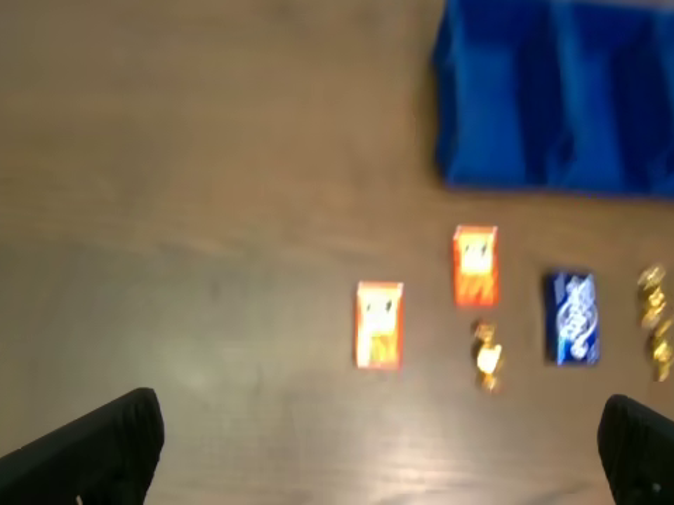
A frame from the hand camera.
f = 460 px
what depth is the orange box at (475,253) at

40.2 cm

Please, the length of the orange box at (475,253)?

7.1 cm

I'd like to know the width of the orange box at (475,253).

3.9 cm

How far apart are the gold candy at (487,349) and the blue tray at (610,98) in real space, point to point?

28.5 cm

Which sits closer to the camera, the blue tray or the gold candy at (487,349), in this frame?

the gold candy

